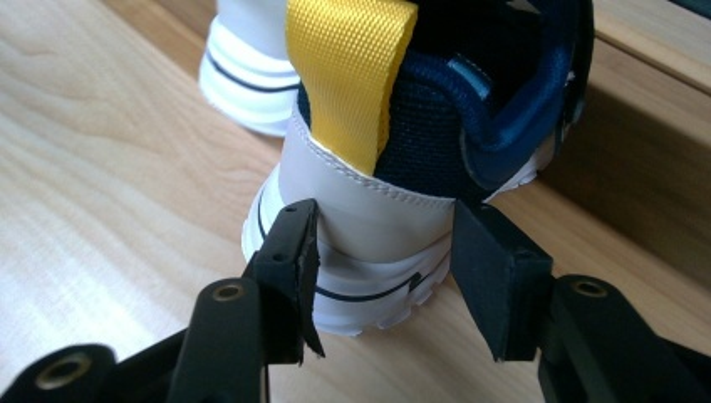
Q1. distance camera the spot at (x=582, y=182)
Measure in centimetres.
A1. 19.6

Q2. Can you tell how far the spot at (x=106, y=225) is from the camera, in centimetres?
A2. 17.6

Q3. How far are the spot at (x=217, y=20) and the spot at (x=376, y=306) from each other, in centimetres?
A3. 14.6

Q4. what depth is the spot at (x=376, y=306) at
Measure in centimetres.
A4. 12.7

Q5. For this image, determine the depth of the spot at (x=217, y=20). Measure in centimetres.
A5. 16.9

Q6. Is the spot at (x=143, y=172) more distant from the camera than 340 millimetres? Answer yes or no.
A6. no

